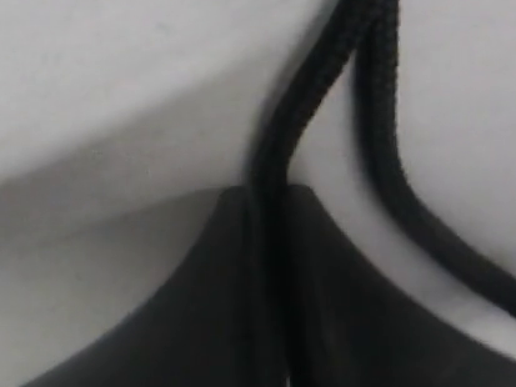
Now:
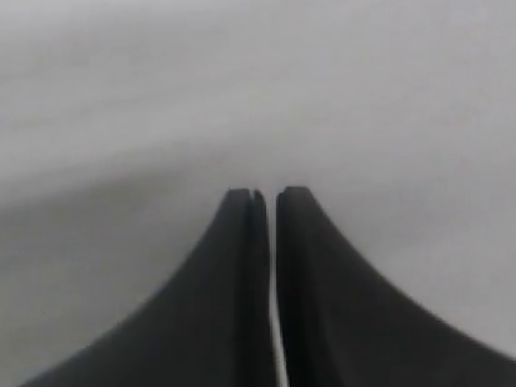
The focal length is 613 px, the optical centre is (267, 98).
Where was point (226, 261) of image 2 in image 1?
on the gripper
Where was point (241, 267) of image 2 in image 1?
on the gripper
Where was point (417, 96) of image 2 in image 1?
out of view
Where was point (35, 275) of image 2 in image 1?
out of view
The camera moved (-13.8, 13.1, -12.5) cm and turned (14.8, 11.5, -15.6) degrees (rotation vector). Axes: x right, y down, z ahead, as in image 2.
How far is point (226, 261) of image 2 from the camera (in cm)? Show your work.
Match in image 1: it moves with the camera, so can't triangulate
Depth: about 8.7 cm
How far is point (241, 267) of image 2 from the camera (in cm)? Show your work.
Match in image 1: it moves with the camera, so can't triangulate
Depth: about 8.5 cm
